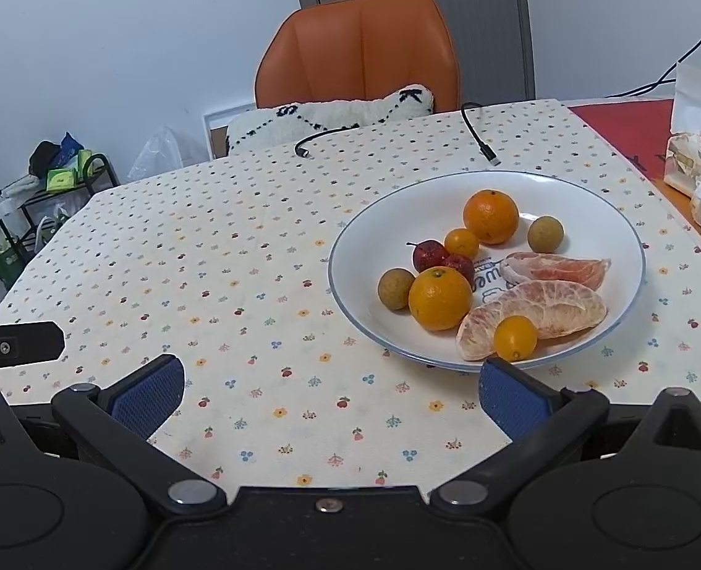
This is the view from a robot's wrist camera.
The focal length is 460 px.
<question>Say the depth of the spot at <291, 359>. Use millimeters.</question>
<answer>293</answer>
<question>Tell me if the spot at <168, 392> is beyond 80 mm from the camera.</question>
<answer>yes</answer>
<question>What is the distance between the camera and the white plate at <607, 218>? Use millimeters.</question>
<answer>284</answer>
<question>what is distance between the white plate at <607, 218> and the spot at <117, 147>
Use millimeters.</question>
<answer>1992</answer>
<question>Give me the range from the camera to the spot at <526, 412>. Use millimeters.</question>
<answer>101</answer>
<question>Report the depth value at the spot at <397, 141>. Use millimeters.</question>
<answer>542</answer>
